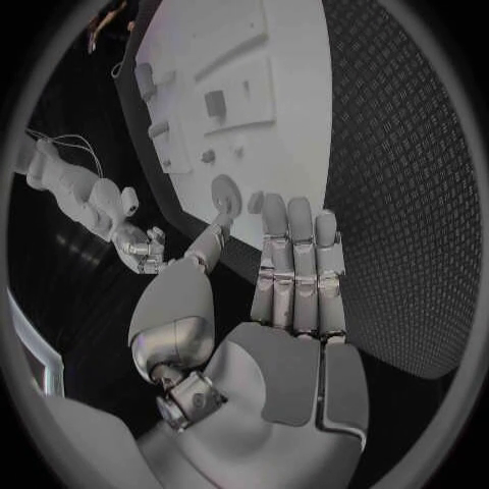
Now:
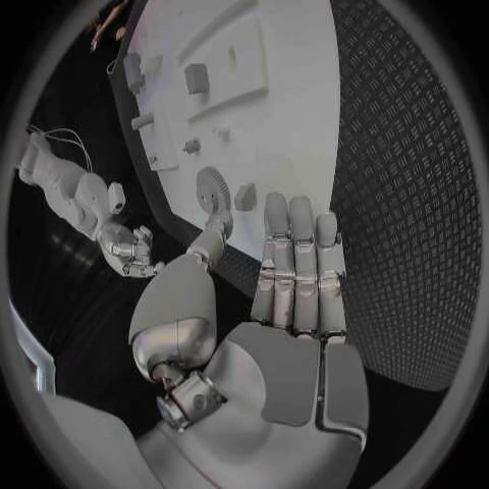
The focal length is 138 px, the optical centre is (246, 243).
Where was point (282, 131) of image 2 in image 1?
[286, 153]
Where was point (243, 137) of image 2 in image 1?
[255, 154]
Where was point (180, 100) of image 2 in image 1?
[196, 115]
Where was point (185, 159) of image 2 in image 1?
[201, 166]
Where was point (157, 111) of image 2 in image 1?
[171, 122]
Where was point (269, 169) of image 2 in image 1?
[275, 181]
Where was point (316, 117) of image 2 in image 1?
[312, 144]
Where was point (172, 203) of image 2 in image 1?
[184, 202]
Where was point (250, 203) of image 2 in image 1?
[259, 207]
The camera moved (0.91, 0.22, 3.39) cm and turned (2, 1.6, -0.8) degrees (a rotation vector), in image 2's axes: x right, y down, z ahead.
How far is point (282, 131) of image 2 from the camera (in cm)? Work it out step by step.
Match in image 1: (286, 153)
Lens distortion: too large to triangulate
Depth ≈ 8.9 cm
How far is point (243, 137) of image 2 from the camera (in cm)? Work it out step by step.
Match in image 1: (255, 154)
Lens distortion: too large to triangulate
Depth ≈ 11.1 cm
